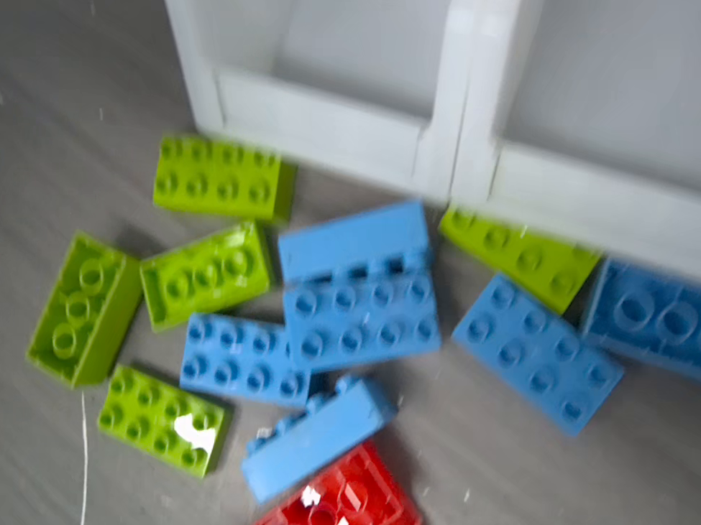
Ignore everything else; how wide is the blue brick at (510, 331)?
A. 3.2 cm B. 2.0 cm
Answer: A.
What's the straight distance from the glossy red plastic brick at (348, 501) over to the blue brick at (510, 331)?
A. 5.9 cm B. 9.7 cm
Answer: B.
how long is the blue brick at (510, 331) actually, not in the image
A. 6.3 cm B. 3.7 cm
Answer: A.
